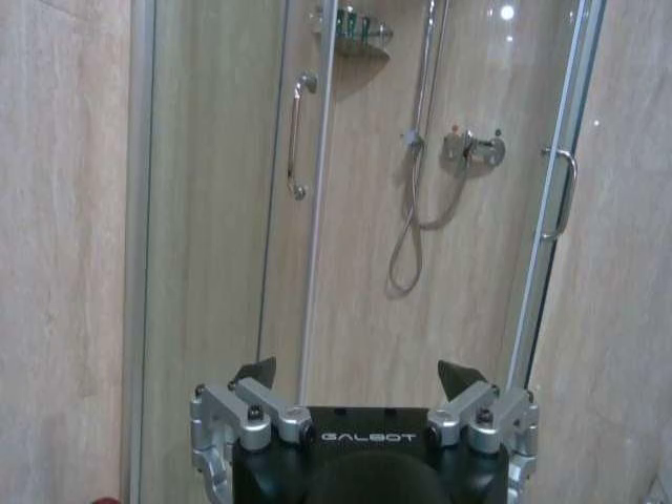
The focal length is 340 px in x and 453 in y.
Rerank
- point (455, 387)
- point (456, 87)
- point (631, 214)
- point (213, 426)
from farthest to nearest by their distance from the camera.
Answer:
point (456, 87)
point (631, 214)
point (455, 387)
point (213, 426)

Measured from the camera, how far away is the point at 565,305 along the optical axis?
1.129 meters

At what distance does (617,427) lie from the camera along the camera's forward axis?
1088mm

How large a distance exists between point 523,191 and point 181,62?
1.072 metres

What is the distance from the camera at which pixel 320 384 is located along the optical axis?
1.573m

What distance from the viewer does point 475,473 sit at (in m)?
0.126

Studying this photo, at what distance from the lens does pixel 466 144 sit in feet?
3.851

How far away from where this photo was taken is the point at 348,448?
0.134 m

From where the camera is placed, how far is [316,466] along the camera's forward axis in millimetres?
128

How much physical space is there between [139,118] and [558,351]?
1.326 metres

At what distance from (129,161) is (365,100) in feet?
3.003

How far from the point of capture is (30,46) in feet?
1.900

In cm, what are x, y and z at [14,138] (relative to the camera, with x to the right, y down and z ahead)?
(-55.6, -15.1, 58.1)

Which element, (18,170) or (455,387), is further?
(18,170)

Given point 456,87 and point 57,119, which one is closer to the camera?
point 57,119

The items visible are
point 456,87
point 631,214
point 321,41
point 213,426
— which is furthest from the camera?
point 456,87

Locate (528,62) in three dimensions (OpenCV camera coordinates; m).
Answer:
(0.620, -0.481, 1.123)

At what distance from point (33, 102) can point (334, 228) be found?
40.75 inches

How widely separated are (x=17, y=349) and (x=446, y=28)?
4.499 ft

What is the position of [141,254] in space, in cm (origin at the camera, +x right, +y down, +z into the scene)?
(-46.1, -0.3, 78.4)

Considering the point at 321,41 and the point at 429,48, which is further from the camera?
the point at 429,48

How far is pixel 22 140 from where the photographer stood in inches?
23.24

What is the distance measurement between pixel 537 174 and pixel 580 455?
2.360ft
